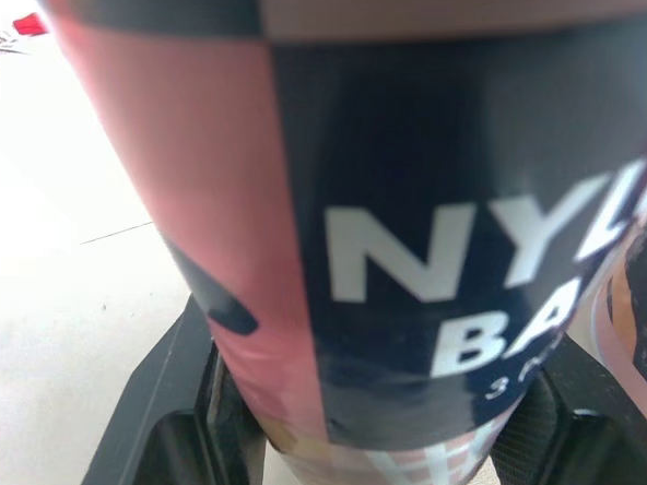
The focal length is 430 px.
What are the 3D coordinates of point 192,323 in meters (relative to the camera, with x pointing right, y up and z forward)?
(-0.021, -0.013, 0.067)

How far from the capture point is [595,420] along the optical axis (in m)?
0.056

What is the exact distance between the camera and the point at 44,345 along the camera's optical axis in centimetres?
12.2

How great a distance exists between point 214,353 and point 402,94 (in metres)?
0.048

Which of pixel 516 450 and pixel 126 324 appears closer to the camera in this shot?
pixel 516 450

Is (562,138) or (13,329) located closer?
(562,138)

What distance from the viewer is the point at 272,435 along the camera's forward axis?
6.5 cm

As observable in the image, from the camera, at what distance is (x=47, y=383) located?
114 mm

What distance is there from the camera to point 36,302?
131 mm

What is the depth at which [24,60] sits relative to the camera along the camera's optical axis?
0.255 meters

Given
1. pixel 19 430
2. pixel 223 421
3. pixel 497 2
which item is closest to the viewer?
pixel 497 2

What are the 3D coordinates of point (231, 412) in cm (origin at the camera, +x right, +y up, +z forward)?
(-1.3, -2.4, 6.2)

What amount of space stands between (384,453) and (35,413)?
0.098m

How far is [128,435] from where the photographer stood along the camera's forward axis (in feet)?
0.174

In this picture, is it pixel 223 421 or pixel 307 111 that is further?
pixel 223 421

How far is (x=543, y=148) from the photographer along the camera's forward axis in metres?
0.031

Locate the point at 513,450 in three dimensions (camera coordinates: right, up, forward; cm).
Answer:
(2.9, -3.2, 6.6)

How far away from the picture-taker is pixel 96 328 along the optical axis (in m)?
0.125

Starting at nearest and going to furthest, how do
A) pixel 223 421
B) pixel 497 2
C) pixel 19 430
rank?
pixel 497 2 < pixel 223 421 < pixel 19 430

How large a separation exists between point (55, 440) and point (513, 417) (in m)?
0.105
